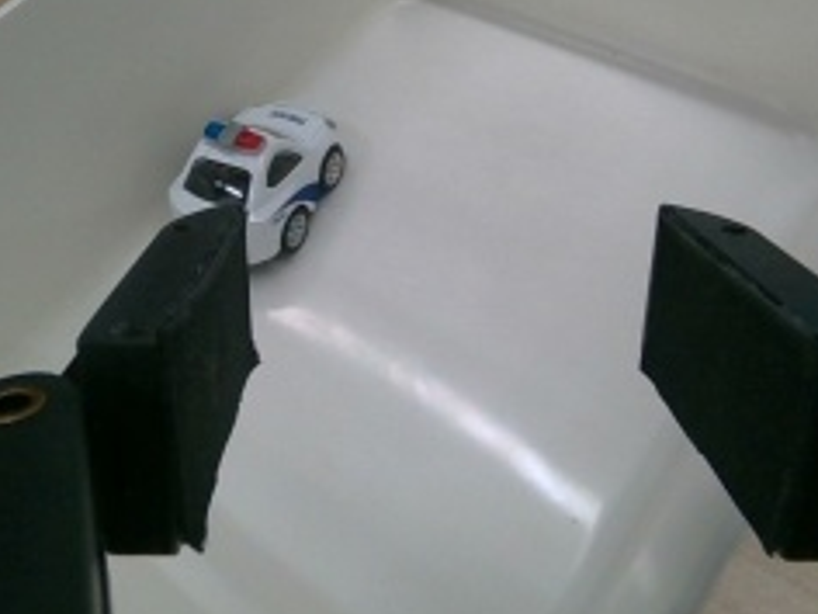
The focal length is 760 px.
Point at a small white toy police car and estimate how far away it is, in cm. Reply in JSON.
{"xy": [265, 161], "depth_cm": 23.3}
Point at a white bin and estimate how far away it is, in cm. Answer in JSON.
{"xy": [577, 64], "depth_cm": 28.2}
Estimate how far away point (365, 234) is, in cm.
25.2
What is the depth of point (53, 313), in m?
0.24
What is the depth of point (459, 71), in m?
0.29
